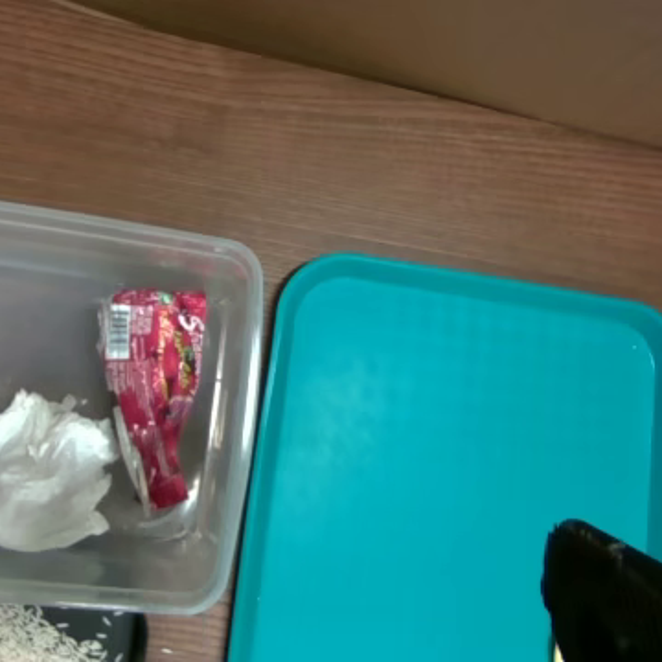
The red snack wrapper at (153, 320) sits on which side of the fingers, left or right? left
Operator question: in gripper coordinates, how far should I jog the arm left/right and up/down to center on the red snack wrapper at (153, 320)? left by 68 mm, then down by 85 mm
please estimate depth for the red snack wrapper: ~372 mm
